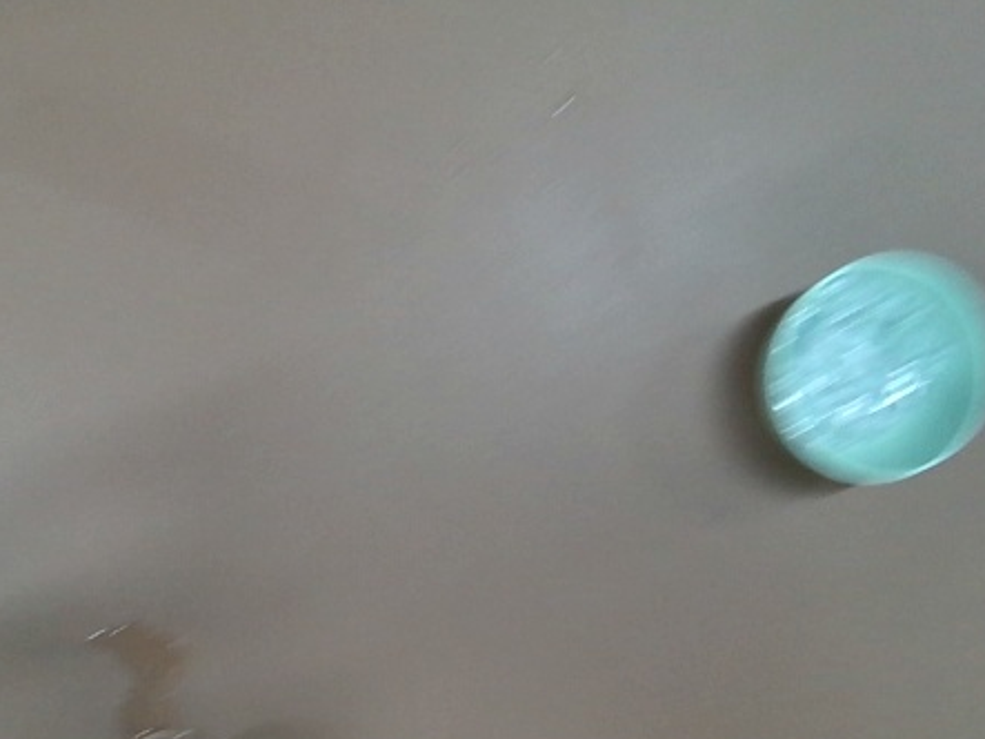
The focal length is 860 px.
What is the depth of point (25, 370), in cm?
56.8
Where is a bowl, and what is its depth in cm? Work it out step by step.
Pixel: (972, 424)
Opposite edges: (835, 272), (931, 465)
Apparent size = sqrt((931 - 835)^2 + (465 - 272)^2) = 216 px
True size: about 13.4 cm
Distance = focal length * true size / apparent size = 860 * 13.4 / 216 = 53.4 cm
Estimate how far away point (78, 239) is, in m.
0.562
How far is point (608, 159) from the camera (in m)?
0.560
